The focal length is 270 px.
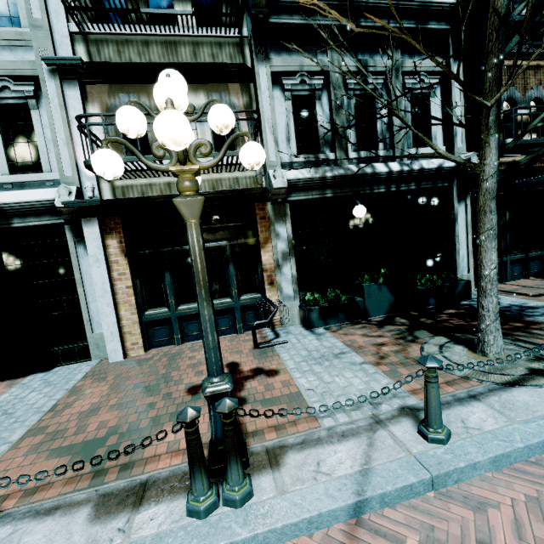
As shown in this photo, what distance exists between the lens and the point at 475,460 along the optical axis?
2.42 metres

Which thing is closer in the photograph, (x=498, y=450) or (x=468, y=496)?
(x=468, y=496)

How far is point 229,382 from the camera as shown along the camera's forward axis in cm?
261

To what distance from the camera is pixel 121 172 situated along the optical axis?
7.75ft

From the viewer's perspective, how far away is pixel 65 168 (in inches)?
222

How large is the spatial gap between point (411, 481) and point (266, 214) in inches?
211

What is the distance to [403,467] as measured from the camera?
7.98 feet

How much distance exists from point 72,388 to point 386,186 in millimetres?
8003

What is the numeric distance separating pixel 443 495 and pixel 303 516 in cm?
121

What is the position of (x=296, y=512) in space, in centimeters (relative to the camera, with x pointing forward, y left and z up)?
(215, -19, -190)

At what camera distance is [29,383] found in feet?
17.2

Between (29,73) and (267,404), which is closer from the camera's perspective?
(267,404)

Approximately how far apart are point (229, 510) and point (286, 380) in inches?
82.7

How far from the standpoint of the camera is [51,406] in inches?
168

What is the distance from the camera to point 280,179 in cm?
602

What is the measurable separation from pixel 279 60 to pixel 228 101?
4.74 ft

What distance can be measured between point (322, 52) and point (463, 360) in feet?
23.4

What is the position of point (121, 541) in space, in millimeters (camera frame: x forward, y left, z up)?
(2096, 1156, -2079)

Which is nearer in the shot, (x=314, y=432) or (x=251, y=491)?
(x=251, y=491)

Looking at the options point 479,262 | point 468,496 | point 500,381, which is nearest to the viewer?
point 468,496

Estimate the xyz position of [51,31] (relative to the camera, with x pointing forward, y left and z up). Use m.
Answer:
(5.44, 4.41, 4.80)

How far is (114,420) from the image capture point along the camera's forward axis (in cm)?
374

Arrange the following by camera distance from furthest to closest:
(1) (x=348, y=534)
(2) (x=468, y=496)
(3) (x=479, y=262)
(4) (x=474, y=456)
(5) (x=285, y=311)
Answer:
(5) (x=285, y=311) → (3) (x=479, y=262) → (4) (x=474, y=456) → (2) (x=468, y=496) → (1) (x=348, y=534)
